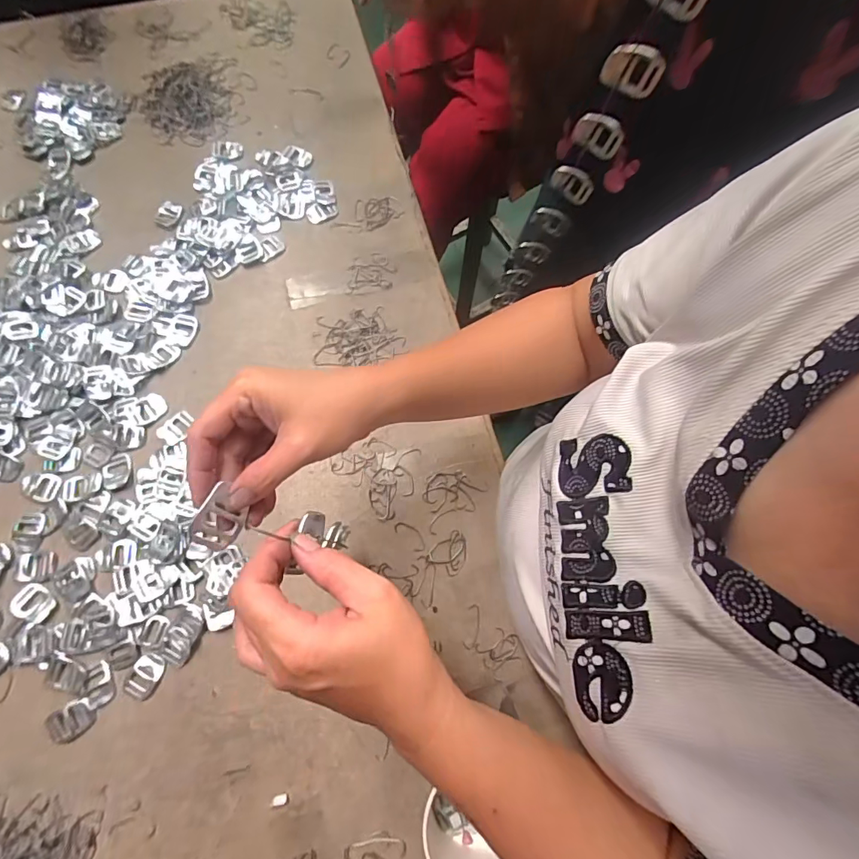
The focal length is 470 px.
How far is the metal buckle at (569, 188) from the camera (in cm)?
43.2
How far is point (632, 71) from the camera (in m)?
0.32
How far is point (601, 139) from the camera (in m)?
0.37
